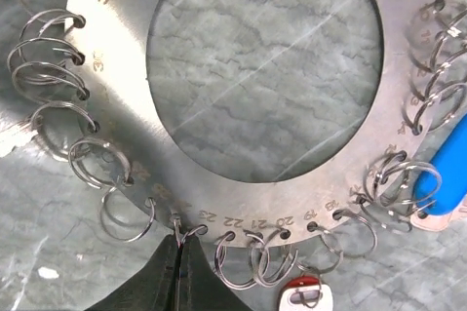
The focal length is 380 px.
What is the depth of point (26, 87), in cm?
13.5
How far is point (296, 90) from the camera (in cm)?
14.5
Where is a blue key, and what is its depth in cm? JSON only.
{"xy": [457, 155], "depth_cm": 15.5}
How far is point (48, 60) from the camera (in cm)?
13.2
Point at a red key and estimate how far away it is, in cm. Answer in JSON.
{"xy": [301, 293], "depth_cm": 17.2}
